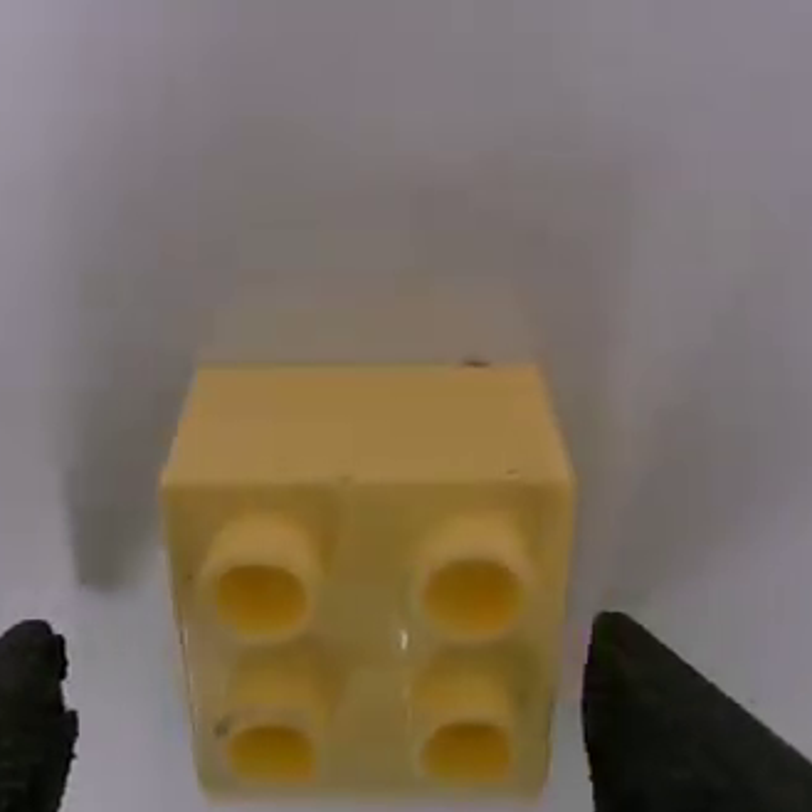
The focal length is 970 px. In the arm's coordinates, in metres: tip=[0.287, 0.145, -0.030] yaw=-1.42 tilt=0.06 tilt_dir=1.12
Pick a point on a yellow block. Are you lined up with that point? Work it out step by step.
Yellow block: at (366, 583)
Spot straight below the gripper: (326, 674)
Gap right in the picture ≈ 0.004 m
Gap up in the picture ≈ 0.021 m
Picture right, in the arm's axes = (cos(yaw), sin(yaw)) = (cos(-1.42), sin(-1.42)) = (0.150, -0.989)
Picture up, in the arm's axes = (-sin(yaw), cos(yaw)) = (0.989, 0.150)
Move = gap right * picture right + gap up * picture up = 0.004 * (0.150, -0.989) + 0.021 * (0.989, 0.150) = (0.021, -0.001) m
Goal = tip + move = (0.287, 0.145) + (0.021, -0.001) = (0.308, 0.144) m
Length of the move = sqrt(0.021^2 + (-0.001)^2) = 0.021 m
Lined up (within 0.02 m)? 0.021 >= 0.02, so no
